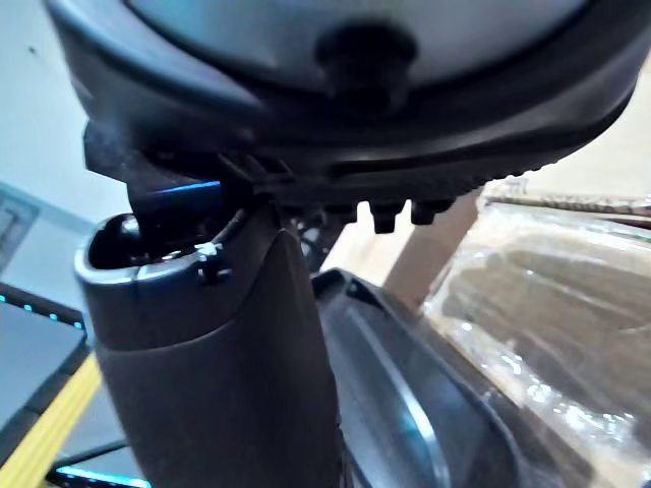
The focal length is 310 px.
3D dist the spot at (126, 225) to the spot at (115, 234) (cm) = 0.3
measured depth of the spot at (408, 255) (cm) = 25.6
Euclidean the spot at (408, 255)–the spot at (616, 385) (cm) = 15.6
